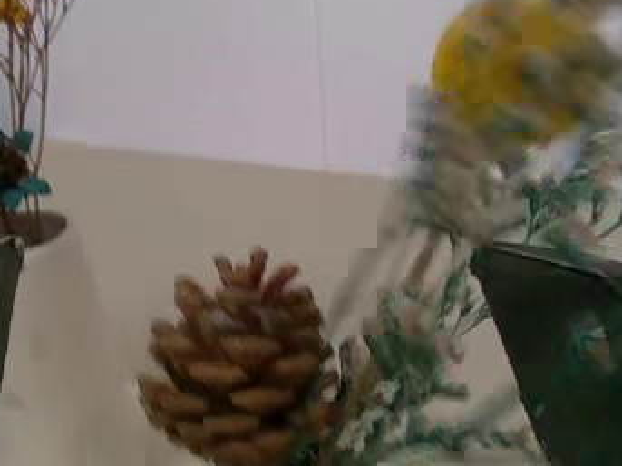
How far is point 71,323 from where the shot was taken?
0.291 m

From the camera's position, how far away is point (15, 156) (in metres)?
0.275

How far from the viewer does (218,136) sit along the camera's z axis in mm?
785

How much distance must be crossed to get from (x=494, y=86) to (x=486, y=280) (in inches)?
1.12

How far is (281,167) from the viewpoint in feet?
2.537

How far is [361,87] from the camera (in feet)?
2.292

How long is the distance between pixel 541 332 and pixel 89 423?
0.254 meters

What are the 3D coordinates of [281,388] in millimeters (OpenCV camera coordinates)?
(-6, 33, 155)

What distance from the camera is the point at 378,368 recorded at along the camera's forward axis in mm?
151

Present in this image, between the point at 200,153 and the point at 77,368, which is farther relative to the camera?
the point at 200,153

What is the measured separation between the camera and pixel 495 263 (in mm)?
105

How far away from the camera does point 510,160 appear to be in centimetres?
11.9

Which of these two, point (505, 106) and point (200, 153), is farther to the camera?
point (200, 153)

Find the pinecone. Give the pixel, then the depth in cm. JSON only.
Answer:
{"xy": [240, 363], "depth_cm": 15.5}

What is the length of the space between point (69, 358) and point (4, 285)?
0.214 meters

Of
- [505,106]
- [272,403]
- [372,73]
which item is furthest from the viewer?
[372,73]

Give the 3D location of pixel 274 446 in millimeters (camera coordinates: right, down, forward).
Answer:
(-8, 45, 154)

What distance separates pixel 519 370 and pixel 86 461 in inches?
10.02
